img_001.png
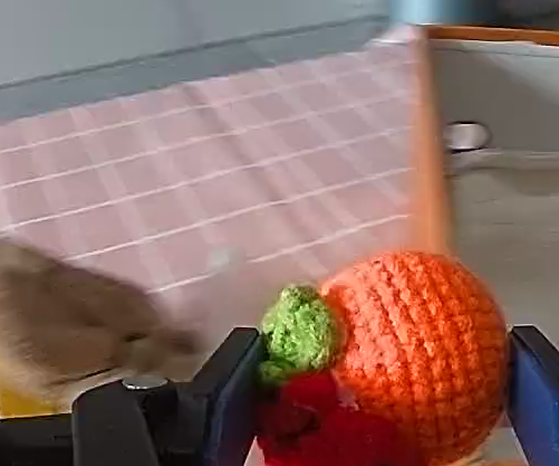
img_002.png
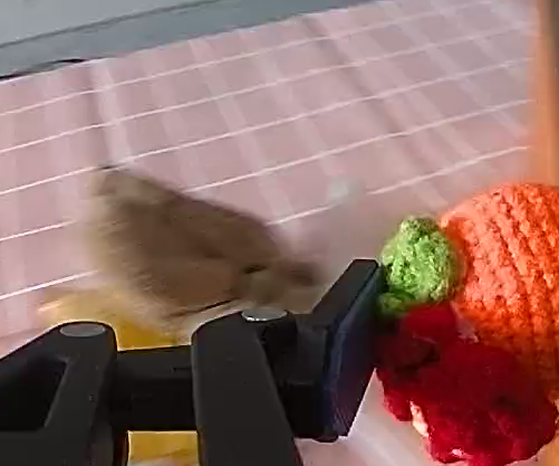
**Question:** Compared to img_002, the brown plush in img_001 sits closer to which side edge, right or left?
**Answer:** Left.

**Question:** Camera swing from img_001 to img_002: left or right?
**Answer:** Left.

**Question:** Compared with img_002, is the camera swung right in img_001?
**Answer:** Yes.

